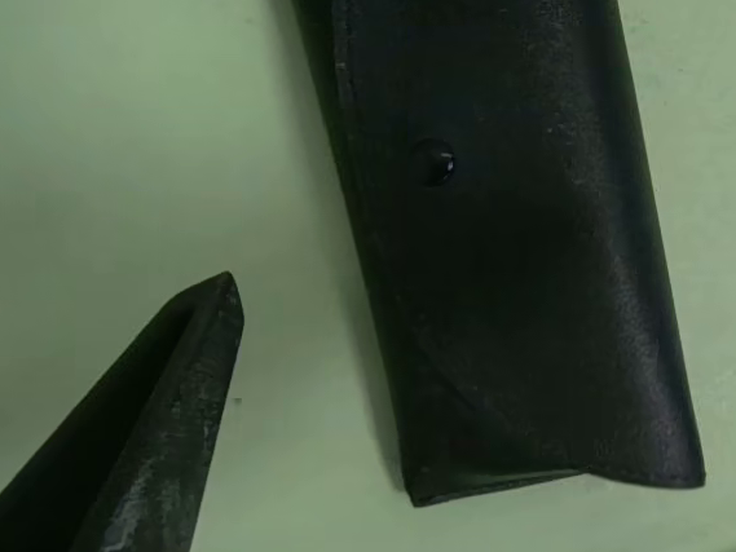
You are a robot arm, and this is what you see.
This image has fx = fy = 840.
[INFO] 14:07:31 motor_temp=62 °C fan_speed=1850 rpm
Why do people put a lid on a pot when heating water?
A lid keeps the heat in, so the water boils faster.

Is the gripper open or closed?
The gripper looks closed, with its tips together.

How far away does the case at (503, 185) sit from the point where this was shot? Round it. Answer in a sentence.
The camera depth at the case at (503, 185) is 7 in.

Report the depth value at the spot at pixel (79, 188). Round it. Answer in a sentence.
From where the picture was taken, the spot at pixel (79, 188) is about 8 in away.

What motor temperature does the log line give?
62 °C

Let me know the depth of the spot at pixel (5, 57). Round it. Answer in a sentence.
The camera is separated from the spot at pixel (5, 57) by 8 in.

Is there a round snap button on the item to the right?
Yes, there is a round snap button on it.

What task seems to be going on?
Possibly reaching for a dark case

